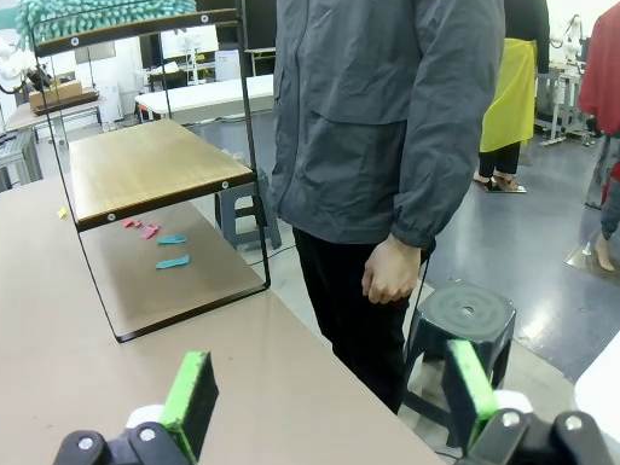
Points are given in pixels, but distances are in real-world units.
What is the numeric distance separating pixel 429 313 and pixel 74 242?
3.143 feet

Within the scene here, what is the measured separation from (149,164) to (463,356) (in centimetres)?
50.5

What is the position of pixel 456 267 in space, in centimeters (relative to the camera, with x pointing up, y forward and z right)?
(-17.9, 213.9, 74.8)

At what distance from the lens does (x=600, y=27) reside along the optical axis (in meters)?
1.585

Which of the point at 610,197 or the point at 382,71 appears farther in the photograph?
the point at 610,197

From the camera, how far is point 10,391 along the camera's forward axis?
1.290ft

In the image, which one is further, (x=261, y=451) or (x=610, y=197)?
(x=610, y=197)

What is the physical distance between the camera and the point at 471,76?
49.1 centimetres

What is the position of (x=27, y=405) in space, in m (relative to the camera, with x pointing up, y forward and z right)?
(-0.189, 0.379, -0.309)

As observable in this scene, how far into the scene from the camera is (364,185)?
64.3cm

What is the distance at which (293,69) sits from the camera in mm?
693

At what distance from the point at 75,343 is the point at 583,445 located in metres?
0.536

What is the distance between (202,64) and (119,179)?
18.270 ft

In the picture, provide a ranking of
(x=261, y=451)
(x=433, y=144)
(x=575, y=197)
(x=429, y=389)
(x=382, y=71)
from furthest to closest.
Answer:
(x=575, y=197) > (x=429, y=389) > (x=382, y=71) > (x=433, y=144) > (x=261, y=451)

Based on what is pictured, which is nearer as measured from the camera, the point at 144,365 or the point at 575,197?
the point at 144,365

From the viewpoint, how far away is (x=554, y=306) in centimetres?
179.2

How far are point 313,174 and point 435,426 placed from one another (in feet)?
3.311

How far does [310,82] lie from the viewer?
0.636 metres

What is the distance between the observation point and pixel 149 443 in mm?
90

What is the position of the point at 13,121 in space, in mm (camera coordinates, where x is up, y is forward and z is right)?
(638, 2039, -1701)

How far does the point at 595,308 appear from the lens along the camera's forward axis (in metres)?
1.734

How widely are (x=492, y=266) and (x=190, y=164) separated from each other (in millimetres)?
1954

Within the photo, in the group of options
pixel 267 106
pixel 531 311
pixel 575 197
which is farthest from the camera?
pixel 575 197
